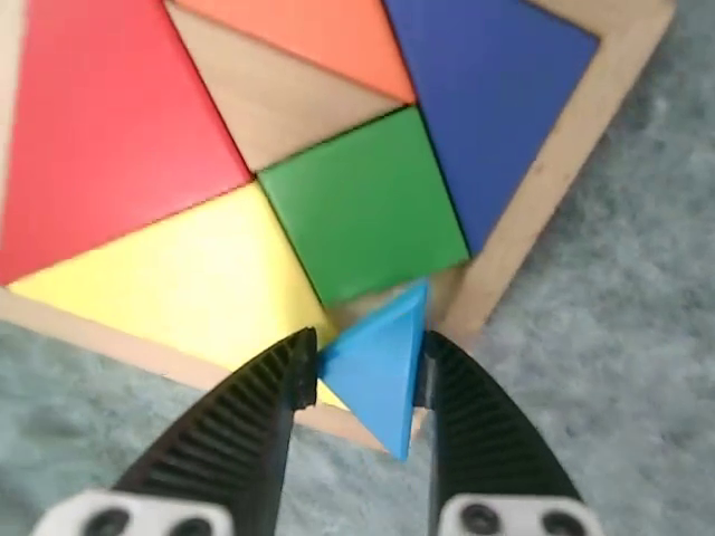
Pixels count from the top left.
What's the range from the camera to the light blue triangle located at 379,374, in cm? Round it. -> Around 12 centimeters.
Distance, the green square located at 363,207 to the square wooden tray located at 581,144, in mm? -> I'd say 47 millimeters.
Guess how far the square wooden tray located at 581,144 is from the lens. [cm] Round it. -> It's roughly 10 centimeters from the lens.
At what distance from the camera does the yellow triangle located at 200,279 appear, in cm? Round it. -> Close to 13 centimeters.
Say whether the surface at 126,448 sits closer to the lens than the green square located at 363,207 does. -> nope
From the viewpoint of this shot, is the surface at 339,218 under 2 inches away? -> nope
